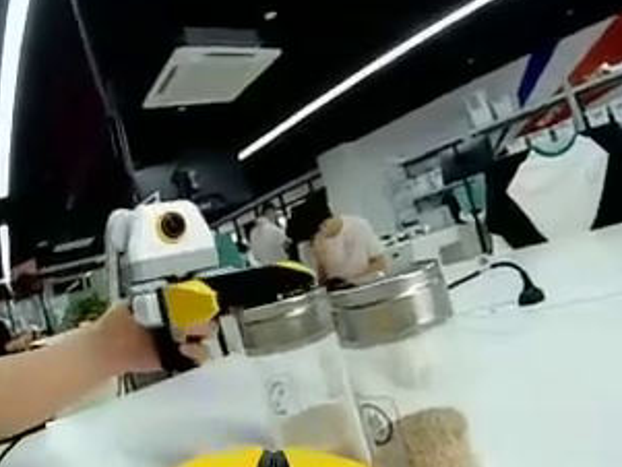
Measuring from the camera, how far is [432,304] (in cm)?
17.9

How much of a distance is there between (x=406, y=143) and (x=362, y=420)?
17.925 feet

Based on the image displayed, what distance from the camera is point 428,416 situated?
172 mm

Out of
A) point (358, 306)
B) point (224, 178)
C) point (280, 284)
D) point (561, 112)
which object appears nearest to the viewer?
point (358, 306)

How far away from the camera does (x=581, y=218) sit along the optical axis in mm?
984

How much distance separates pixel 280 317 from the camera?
228 mm

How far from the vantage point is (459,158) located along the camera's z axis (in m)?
4.094

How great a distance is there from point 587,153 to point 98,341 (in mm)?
1182

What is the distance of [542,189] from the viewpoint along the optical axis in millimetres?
1085

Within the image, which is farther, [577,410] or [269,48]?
[269,48]

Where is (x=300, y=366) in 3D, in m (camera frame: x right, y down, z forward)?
(-0.005, 0.071, 0.225)

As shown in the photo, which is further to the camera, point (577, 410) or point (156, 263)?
point (156, 263)

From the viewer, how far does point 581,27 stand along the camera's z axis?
4.045m

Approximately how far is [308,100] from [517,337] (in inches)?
174.95

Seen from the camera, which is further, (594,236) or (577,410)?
(594,236)

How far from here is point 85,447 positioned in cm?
40.5

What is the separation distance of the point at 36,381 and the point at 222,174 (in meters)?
2.126

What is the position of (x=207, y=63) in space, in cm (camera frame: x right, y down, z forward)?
(-79.7, -136.4, 320.9)

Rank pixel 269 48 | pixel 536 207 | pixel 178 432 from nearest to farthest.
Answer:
pixel 178 432 → pixel 536 207 → pixel 269 48

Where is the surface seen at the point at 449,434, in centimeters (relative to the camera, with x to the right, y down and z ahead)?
(6.4, 8.9, 17.3)

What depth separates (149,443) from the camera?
0.389 m

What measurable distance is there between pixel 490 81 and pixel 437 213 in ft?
6.224

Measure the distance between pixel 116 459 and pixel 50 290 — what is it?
4.654 meters
